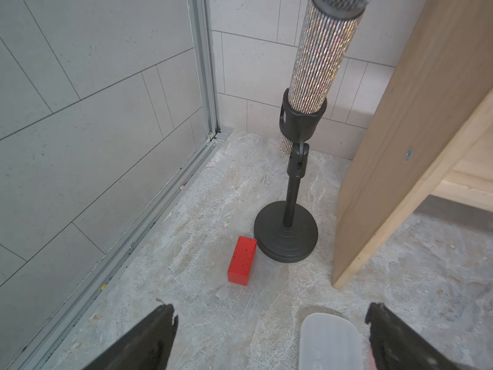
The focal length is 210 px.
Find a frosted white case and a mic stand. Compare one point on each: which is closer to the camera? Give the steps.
Frosted white case: pixel (331, 339), depth ≈ 26.2 cm
Mic stand: pixel (285, 236), depth ≈ 33.3 cm
Depths: 26.2 < 33.3
Answer: frosted white case
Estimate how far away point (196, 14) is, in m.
0.396
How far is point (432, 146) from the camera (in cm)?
14.6
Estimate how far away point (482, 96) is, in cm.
11.2
